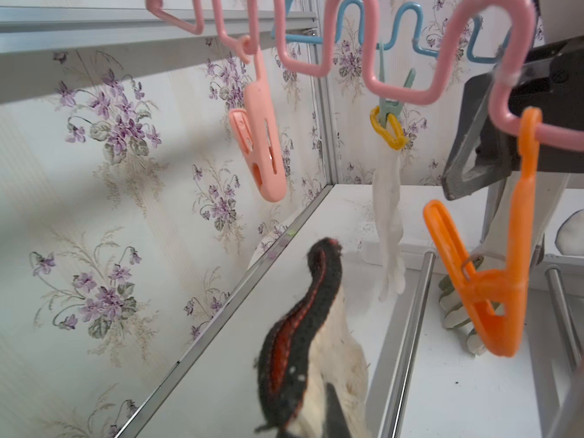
Please verify whether the lens is less than 130 centimetres from the surface at (350, 100).
Yes
How much depth separates the surface at (307, 425) from the surface at (226, 328)?
Around 39.3 centimetres
How far is the surface at (166, 370) from me, looking through this camera?
Around 43.2 centimetres
For this image, determine the depth of the surface at (571, 74).
Around 15.2 centimetres
Looking at this photo, is the surface at (454, 360) farther from the camera than the surface at (148, 261)?
No
So how far is the surface at (148, 261) from the surface at (571, 74)?
Around 46.1 centimetres
